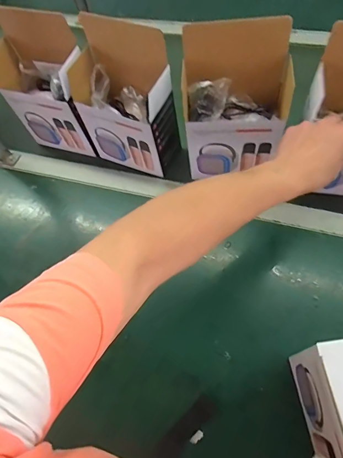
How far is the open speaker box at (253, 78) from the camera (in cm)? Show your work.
Endpoints: (238, 19), (238, 170)
True size ≈ 22.9 cm
Size in pixels = 170 - 19 = 151 px
Focal length ≈ 330 px
Depth = focal length * true size / size in pixels = 330 * 22.9 / 151 = 50.0 cm
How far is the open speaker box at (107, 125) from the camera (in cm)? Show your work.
Endpoints: (113, 18), (134, 170)
True size ≈ 26.4 cm
Size in pixels = sqrt((134 - 113)^2 + (170 - 18)^2) = 153 px
Depth = focal length * true size / size in pixels = 330 * 26.4 / 153 = 56.9 cm
